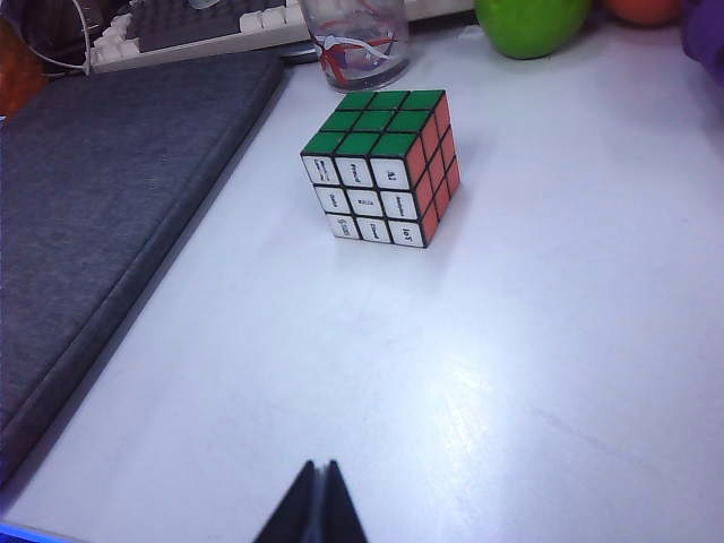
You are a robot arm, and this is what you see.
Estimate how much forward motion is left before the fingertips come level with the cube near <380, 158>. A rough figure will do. 16 centimeters.
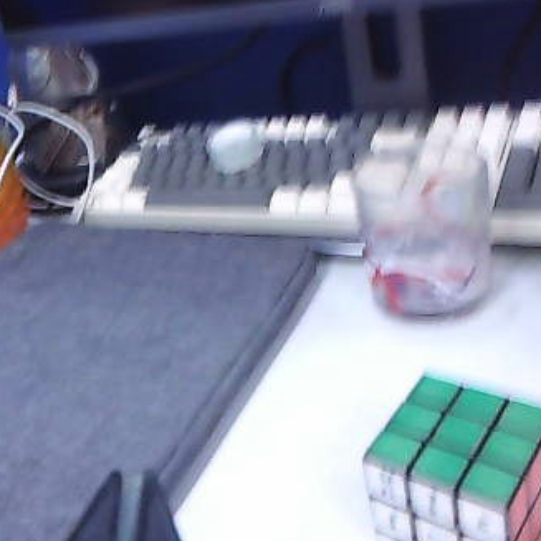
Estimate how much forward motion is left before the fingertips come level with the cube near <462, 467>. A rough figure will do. 13 centimeters.
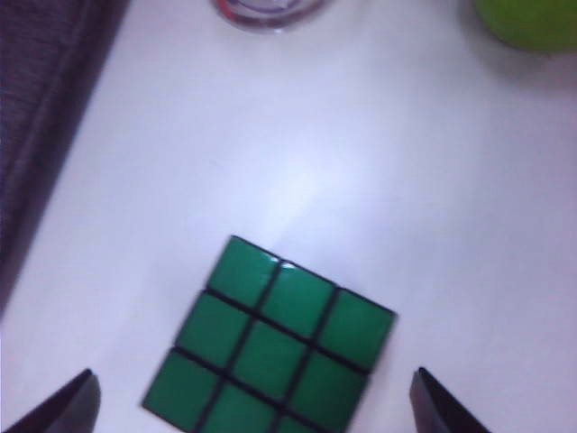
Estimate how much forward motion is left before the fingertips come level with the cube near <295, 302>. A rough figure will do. 3 centimeters.
